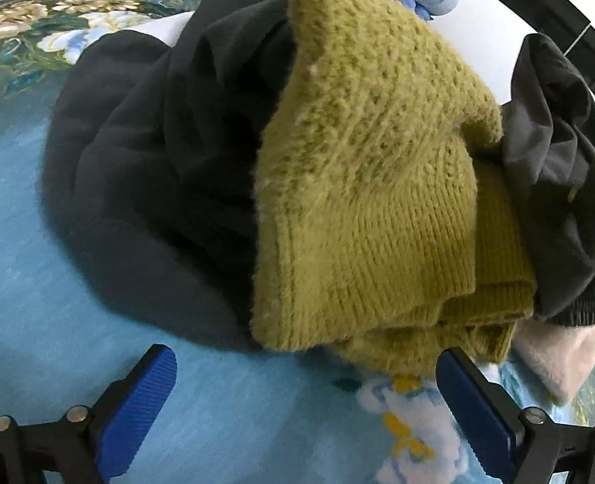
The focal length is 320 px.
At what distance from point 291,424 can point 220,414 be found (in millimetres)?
33

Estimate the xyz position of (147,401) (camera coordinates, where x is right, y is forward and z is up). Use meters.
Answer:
(-0.048, 0.082, -0.050)

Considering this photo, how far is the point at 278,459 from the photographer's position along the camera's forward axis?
11.3 cm

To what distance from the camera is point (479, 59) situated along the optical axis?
1163mm

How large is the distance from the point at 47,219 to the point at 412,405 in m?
0.230

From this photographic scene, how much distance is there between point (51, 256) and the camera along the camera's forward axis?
0.118 metres

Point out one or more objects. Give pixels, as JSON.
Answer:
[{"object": "olive knit sweater", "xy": [369, 201]}]

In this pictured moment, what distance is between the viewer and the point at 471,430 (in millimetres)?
77

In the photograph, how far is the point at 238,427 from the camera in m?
0.116

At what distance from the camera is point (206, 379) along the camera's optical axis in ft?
0.406

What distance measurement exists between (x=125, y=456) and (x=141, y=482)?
4.0 centimetres

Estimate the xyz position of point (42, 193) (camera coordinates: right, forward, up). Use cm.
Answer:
(-14.4, 13.3, 2.9)

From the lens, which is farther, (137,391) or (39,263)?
(39,263)

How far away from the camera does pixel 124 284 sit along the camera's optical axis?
0.120m

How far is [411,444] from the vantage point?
0.459 ft

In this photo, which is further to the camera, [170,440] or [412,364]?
[412,364]

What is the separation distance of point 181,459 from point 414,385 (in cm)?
13.8

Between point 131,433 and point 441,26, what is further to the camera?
point 441,26
